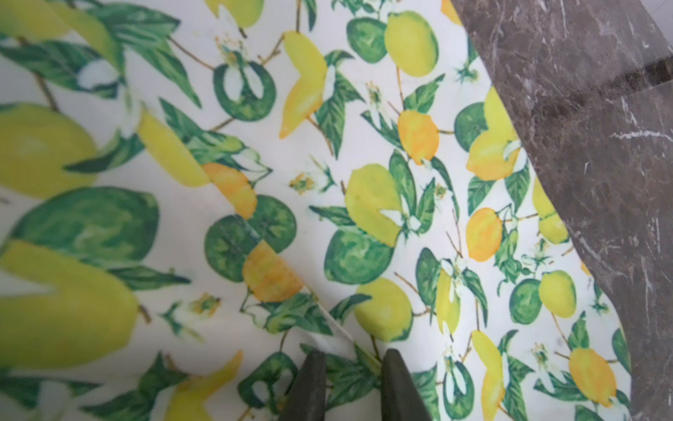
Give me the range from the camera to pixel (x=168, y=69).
3.4 in
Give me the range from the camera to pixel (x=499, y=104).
5.9 in
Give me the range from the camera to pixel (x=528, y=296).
5.5 in
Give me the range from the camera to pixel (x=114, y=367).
2.8 in
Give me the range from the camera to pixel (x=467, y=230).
5.1 in
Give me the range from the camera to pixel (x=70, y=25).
3.0 in
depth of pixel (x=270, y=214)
3.7 in
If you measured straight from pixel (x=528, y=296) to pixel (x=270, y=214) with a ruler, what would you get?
5.2 in
